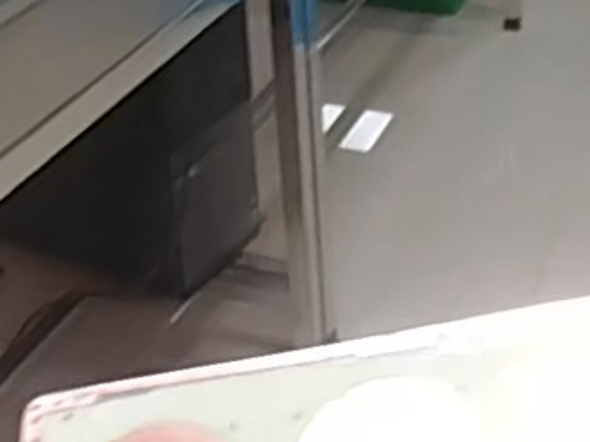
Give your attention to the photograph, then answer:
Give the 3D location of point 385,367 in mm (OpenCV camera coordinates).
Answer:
(32, 51, 371)

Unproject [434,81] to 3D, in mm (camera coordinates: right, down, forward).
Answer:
(304, -303, 2250)

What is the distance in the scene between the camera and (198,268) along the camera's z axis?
1.315 m

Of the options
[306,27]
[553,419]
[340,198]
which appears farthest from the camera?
[340,198]

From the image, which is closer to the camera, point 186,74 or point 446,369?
point 446,369

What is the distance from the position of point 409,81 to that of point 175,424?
192.6 centimetres

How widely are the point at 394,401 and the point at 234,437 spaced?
56 mm

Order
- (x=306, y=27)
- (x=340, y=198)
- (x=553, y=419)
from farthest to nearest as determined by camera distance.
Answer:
(x=340, y=198), (x=306, y=27), (x=553, y=419)

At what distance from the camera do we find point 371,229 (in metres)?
2.323

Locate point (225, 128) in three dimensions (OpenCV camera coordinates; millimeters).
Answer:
(-85, -115, 1293)

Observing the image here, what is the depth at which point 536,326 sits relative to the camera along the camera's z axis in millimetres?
371

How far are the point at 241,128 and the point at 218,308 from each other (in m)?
0.232

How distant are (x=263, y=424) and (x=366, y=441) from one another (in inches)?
1.42

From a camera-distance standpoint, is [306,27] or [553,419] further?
[306,27]

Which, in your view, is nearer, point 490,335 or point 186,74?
point 490,335

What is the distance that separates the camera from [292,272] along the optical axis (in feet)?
4.287

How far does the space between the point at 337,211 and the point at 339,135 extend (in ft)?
0.568

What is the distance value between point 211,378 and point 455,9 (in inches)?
80.28

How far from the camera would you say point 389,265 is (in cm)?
234.0

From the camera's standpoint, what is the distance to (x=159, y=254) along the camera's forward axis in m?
1.257

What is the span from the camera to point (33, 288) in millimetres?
1587

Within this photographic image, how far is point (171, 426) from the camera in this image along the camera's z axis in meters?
0.372

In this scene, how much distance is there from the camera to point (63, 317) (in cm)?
135.1
